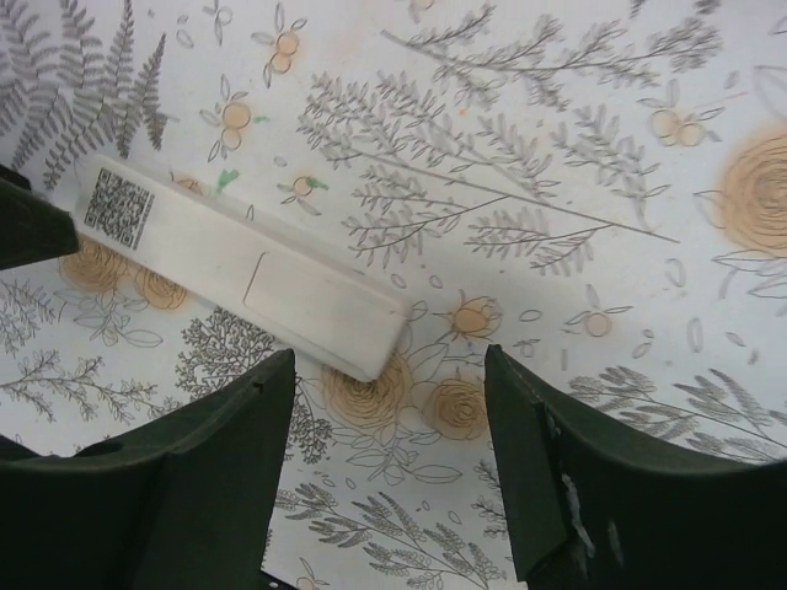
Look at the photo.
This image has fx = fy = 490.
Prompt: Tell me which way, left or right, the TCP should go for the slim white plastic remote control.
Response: Left!

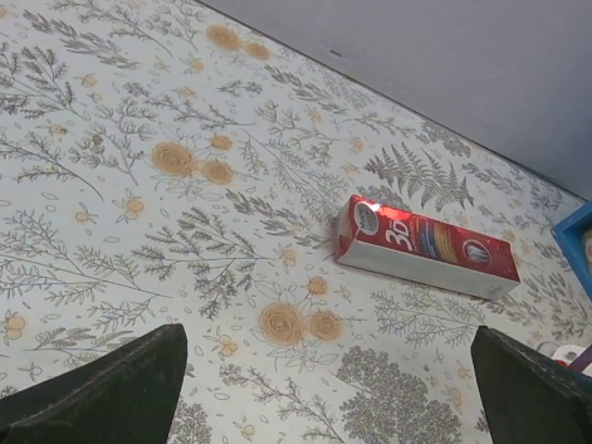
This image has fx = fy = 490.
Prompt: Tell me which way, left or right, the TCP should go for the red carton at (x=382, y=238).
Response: Right!

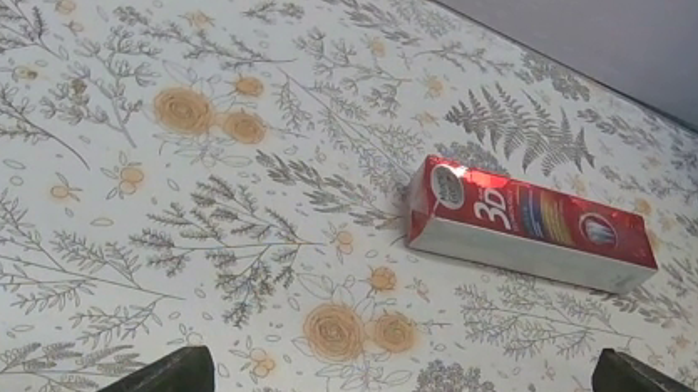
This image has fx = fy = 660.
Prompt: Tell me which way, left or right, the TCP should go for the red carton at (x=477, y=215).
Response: Right!

